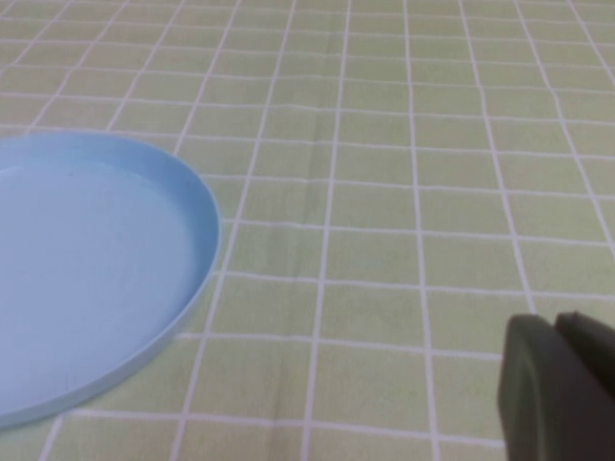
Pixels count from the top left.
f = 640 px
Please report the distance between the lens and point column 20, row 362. Maybe 11.0 inches.
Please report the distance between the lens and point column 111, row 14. Maybe 22.2 inches.
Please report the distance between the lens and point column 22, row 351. Maybe 11.2 inches.
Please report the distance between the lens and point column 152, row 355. Maybe 10.9 inches.
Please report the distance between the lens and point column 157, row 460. Maybe 9.7 inches.
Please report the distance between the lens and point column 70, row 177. Maybe 14.8 inches.
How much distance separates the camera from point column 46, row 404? Maybe 9.9 inches.
